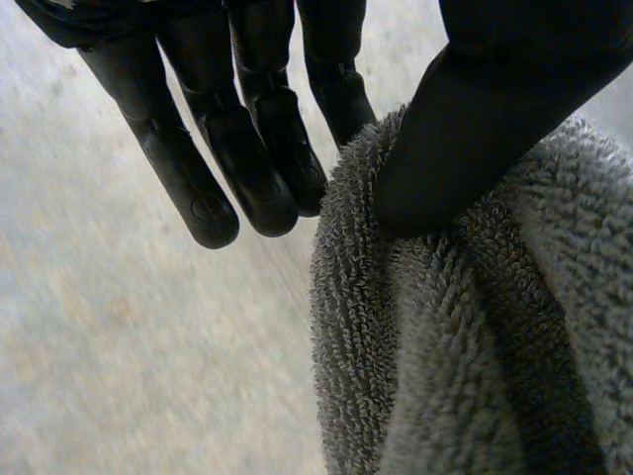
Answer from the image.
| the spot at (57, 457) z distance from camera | 530 millimeters |
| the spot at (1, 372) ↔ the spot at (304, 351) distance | 420 millimeters |
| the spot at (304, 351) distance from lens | 643 millimeters |
